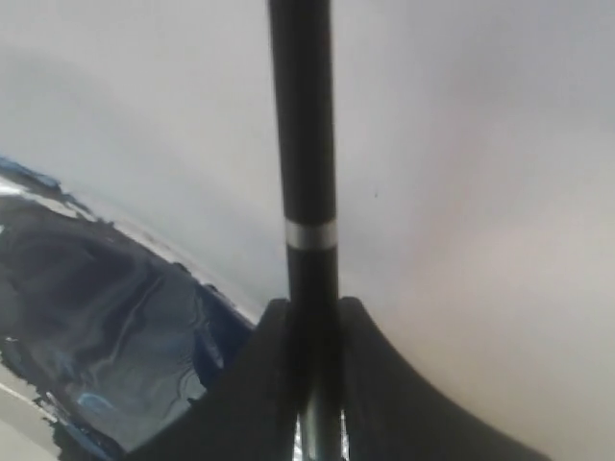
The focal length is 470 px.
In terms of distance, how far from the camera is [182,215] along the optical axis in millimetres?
155

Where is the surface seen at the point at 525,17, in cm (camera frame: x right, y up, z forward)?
(4.0, 3.5, 8.8)

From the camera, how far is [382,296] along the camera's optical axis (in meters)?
0.139

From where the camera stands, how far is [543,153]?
3.88 inches

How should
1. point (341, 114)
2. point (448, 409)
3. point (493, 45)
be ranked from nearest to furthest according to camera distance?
point (448, 409)
point (493, 45)
point (341, 114)

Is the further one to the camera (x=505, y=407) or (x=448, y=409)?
(x=505, y=407)

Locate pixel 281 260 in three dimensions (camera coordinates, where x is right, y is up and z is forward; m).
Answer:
(-0.008, -0.016, 0.148)

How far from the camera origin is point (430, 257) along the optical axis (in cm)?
12.4

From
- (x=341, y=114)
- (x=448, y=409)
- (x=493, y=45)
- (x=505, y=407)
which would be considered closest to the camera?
(x=448, y=409)

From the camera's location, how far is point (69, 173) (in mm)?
167

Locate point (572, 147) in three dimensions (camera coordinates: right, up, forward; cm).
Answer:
(5.3, 1.3, 9.6)

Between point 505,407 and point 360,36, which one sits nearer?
point 360,36

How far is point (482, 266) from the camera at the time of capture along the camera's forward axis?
0.392 feet

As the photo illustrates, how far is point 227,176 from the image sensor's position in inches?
5.43

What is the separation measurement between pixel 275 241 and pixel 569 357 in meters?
0.085

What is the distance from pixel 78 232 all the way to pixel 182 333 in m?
0.052

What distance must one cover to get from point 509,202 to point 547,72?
0.030 metres

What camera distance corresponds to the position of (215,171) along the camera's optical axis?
139 millimetres

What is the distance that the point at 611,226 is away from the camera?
0.332 ft

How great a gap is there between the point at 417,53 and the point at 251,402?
74mm

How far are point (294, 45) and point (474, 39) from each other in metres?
0.039

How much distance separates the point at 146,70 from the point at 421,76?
0.242 ft

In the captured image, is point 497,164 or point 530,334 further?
point 530,334
